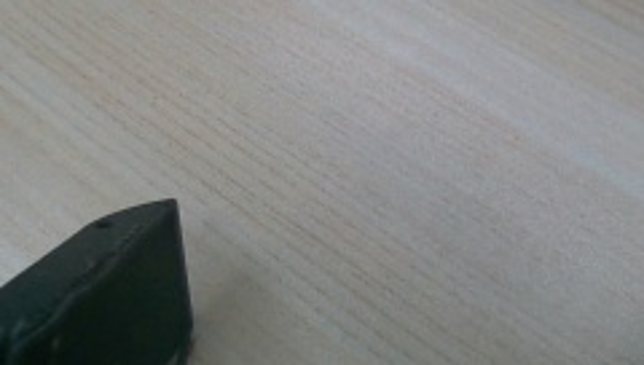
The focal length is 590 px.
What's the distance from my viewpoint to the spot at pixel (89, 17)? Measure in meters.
0.139 m

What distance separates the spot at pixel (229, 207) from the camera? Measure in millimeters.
113 mm

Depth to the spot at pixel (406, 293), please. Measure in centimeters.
10.0 cm

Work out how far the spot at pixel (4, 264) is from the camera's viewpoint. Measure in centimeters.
11.4 cm

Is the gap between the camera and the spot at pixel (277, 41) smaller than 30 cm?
yes

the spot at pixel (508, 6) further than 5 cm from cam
yes

